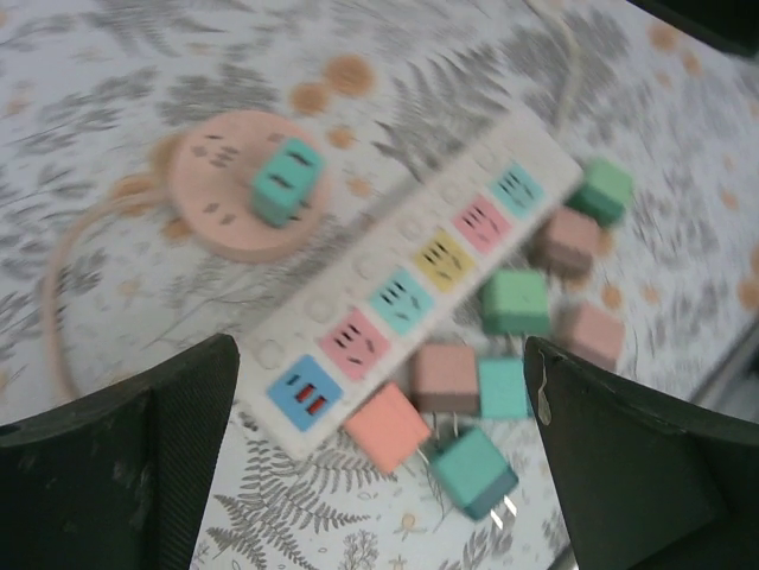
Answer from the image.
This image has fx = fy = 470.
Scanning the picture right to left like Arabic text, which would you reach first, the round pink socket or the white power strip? the white power strip
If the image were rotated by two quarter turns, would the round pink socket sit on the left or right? right
